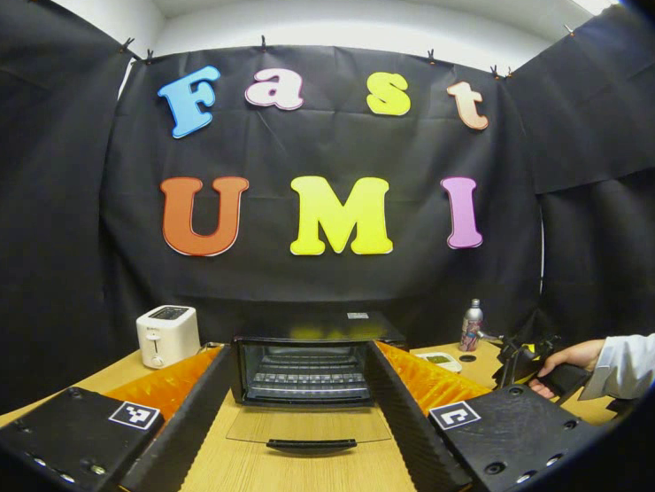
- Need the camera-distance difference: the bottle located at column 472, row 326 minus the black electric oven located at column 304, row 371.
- 137 millimetres.
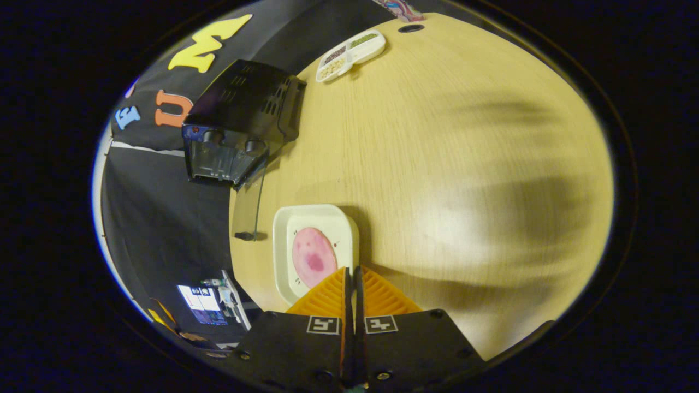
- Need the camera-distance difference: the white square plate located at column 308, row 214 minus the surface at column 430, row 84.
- 79 millimetres.
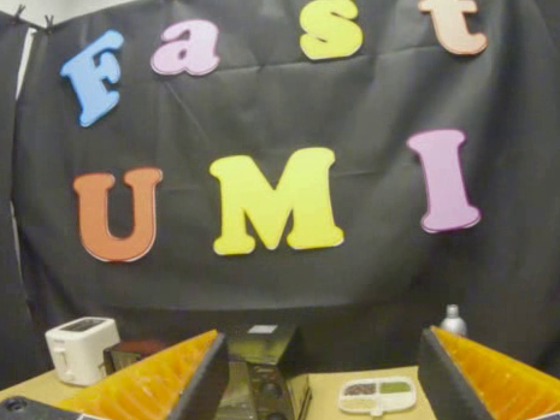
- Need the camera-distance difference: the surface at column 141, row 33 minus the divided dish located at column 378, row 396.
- 489 millimetres.
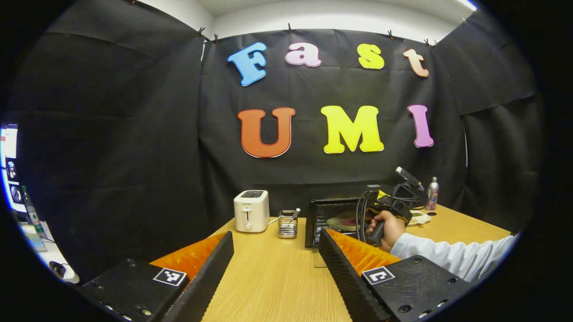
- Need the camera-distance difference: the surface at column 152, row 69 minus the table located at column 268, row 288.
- 255 millimetres.
